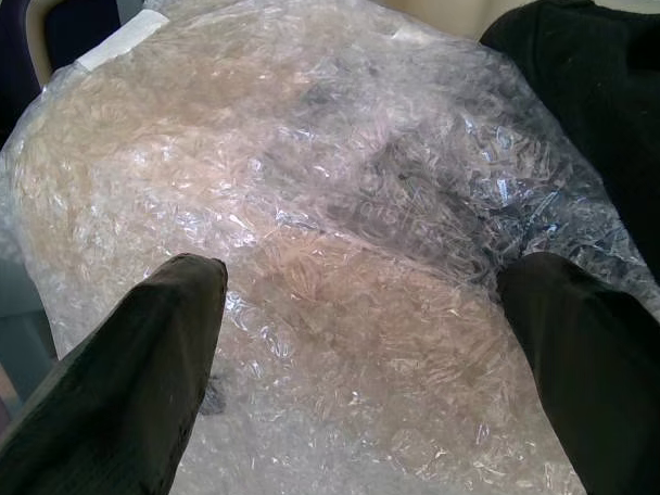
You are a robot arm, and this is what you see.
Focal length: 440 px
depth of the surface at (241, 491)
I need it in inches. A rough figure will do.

6 inches

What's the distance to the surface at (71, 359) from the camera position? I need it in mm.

65 millimeters

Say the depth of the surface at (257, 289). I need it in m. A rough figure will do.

0.12 meters

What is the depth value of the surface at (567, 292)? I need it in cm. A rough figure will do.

8 centimeters

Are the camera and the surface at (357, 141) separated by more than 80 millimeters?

yes

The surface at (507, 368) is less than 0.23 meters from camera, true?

yes

